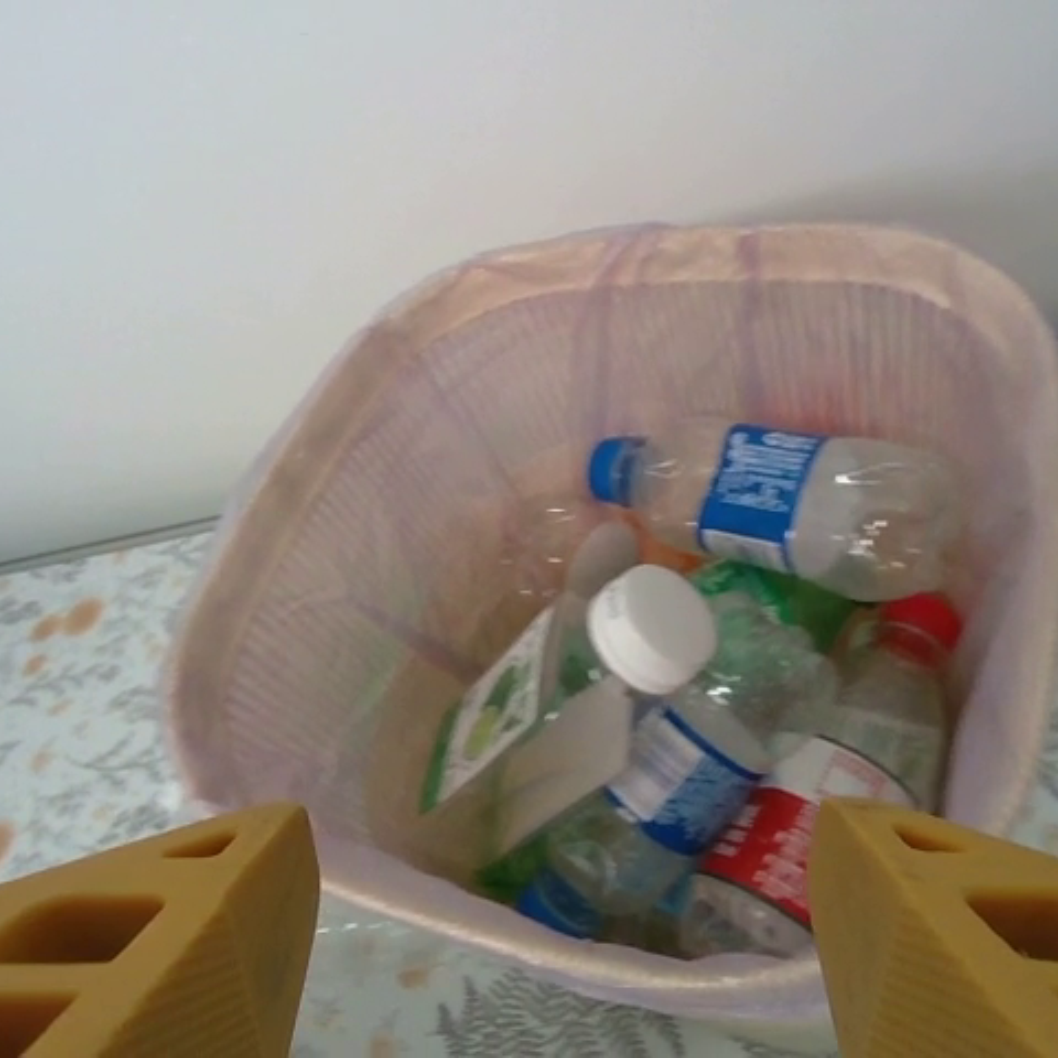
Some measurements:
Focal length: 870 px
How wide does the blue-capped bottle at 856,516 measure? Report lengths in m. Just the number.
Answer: 0.052
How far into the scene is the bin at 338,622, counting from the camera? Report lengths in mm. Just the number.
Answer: 337
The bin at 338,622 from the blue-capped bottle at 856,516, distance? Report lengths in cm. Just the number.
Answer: 20.0
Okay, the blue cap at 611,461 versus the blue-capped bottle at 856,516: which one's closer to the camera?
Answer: blue-capped bottle
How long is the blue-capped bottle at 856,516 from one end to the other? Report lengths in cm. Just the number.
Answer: 16.0
